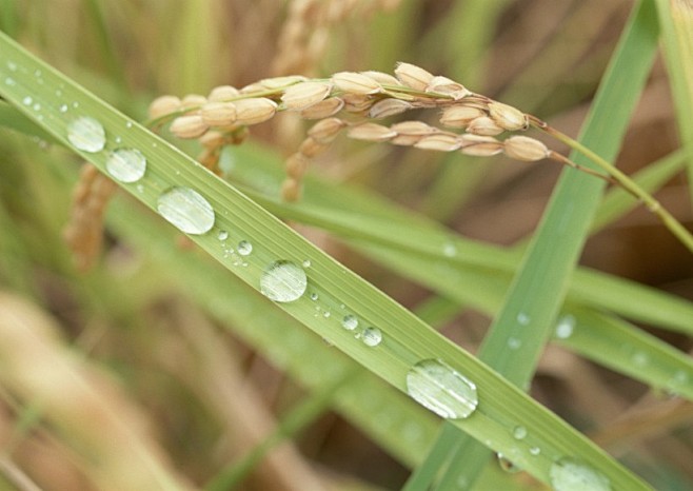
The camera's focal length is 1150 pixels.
[request] Camera distance of the tan seed husk located at (304,95)? Round it. Don't use digits.
[reply] Fifteen centimetres.
[request] Along the viewing direction, how far away is the small water droplet located at (441,389)? Round it. Don't use digits.
[reply] Sixteen centimetres.
[request] Estimate the actual length of the small water droplet located at (441,389). Round it. Don't use digits.
[reply] One centimetre.
